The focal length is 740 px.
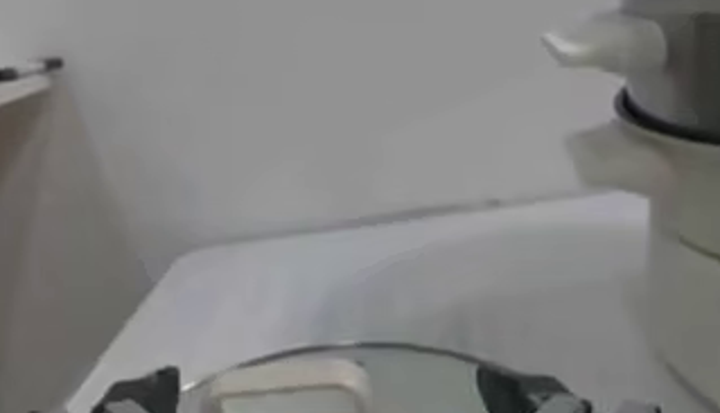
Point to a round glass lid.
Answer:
(283, 389)

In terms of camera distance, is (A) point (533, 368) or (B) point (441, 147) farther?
(B) point (441, 147)

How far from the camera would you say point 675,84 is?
0.343 m

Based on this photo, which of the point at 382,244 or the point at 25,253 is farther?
the point at 25,253

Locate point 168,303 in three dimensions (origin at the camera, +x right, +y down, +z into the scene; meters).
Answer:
(-0.167, 0.084, 0.631)

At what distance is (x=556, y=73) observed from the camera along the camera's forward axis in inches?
27.45

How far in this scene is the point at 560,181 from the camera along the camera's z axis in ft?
2.390

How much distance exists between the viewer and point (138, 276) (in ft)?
2.590

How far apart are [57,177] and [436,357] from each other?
0.483 m

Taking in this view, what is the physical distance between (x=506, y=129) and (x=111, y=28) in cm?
39.6

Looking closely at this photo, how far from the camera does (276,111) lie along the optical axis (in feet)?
2.382

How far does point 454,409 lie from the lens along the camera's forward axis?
1.388 ft

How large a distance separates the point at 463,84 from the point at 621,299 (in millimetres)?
269

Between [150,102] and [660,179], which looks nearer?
[660,179]

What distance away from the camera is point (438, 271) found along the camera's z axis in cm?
61.1

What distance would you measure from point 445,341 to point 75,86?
1.529 ft

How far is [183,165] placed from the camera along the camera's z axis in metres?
0.748

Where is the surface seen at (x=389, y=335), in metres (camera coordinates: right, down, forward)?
(0.019, 0.089, 0.519)
